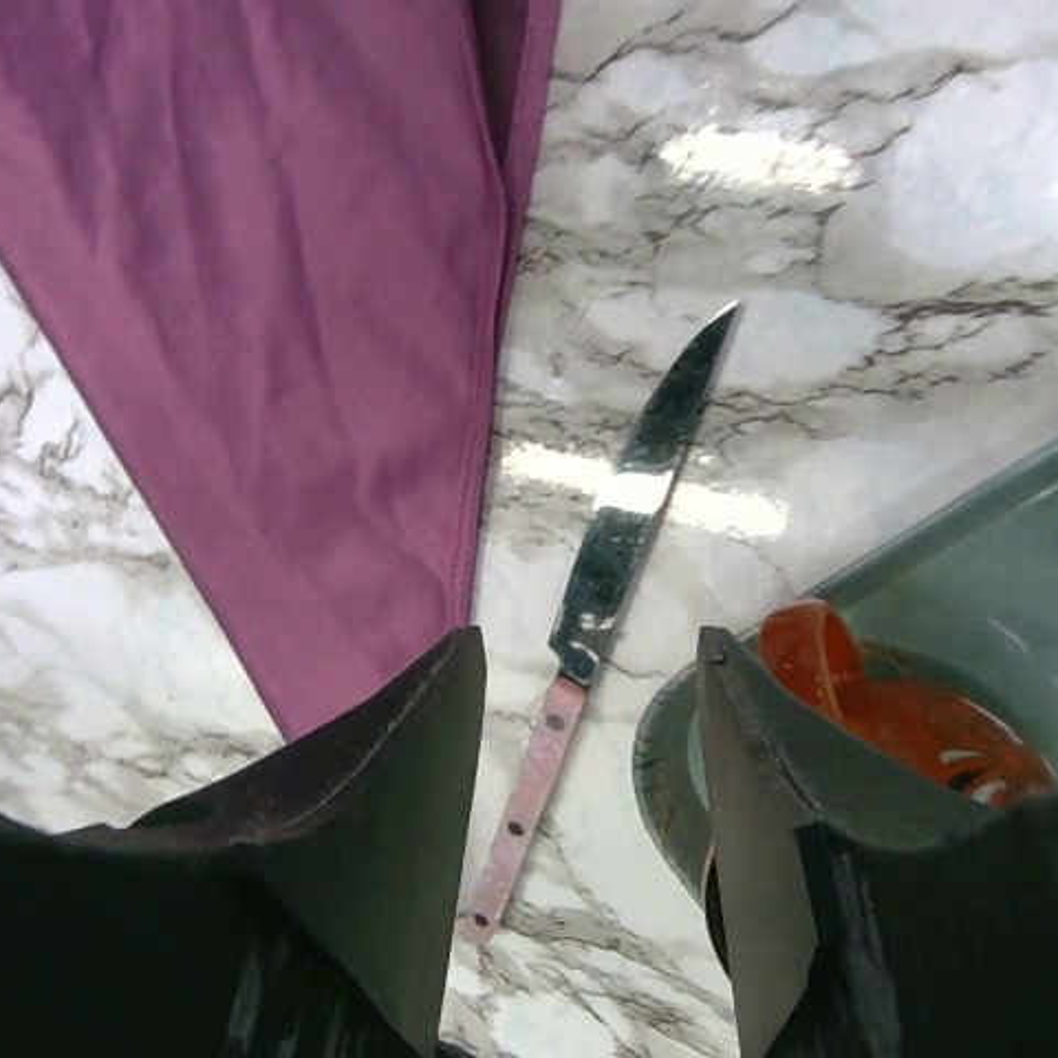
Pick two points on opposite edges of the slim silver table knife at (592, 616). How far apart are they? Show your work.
Actual size: about 1.8 cm
Edges: (561, 604), (616, 626)
Apparent size = sqrt((616 - 561)^2 + (626 - 604)^2) = 59 px
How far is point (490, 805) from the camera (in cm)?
29.4
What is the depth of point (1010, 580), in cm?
20.2
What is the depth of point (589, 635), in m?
0.255
